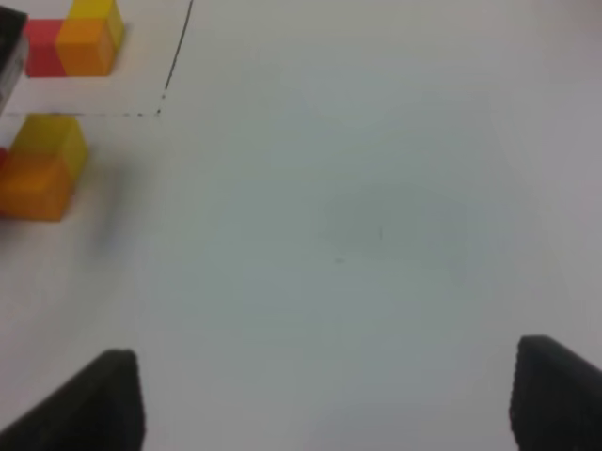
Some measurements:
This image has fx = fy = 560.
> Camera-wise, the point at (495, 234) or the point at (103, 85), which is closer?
point at (495, 234)
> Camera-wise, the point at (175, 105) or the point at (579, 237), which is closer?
point at (579, 237)
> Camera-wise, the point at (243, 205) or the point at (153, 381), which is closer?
point at (153, 381)
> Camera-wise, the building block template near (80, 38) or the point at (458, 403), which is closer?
point at (458, 403)
